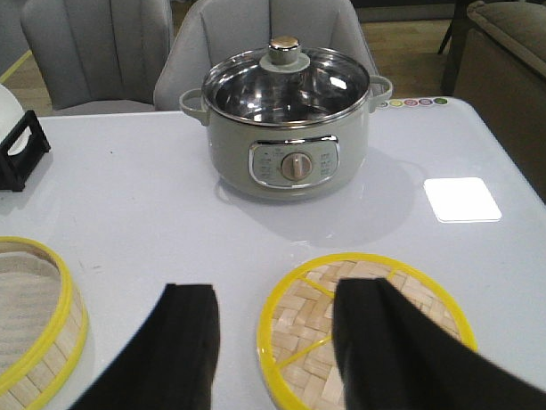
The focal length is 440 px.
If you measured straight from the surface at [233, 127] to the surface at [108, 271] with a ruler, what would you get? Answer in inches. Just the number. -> 9.6
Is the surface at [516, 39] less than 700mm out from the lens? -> No.
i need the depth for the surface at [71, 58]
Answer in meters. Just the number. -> 1.441
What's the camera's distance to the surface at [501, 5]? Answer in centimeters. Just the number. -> 142.7
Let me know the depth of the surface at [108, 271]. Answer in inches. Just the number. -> 22.1
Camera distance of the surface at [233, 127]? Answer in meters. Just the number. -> 0.561
